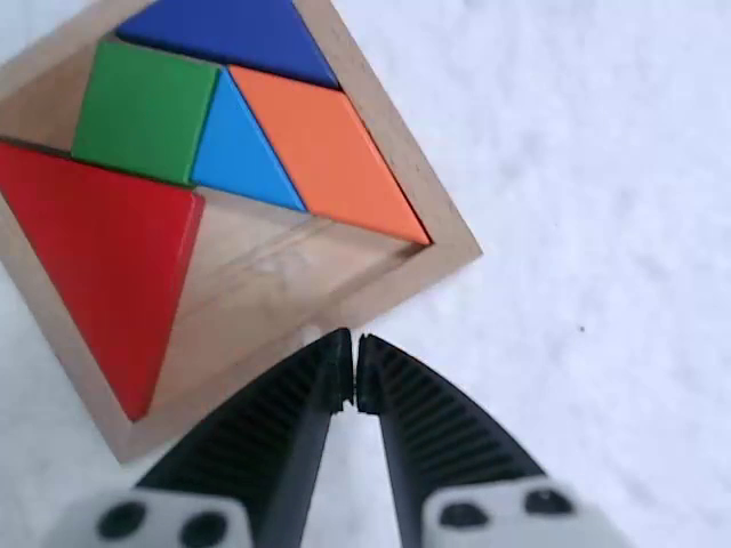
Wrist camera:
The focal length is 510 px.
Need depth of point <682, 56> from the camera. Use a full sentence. The distance between the camera and point <682, 56> comes out to 6.1 in.
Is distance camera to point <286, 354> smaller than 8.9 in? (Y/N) Y.
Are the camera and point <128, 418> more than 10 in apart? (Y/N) N.
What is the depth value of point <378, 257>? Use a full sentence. The camera is separated from point <378, 257> by 6.1 in.
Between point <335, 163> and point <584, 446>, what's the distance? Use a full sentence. A string stretched from point <335, 163> to point <584, 446> would measure 4.4 in.
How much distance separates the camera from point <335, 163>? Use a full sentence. Along the camera's viewing axis, point <335, 163> is 5.9 in out.
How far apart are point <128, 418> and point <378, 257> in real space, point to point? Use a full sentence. The actual distance between point <128, 418> and point <378, 257> is close to 3.5 in.
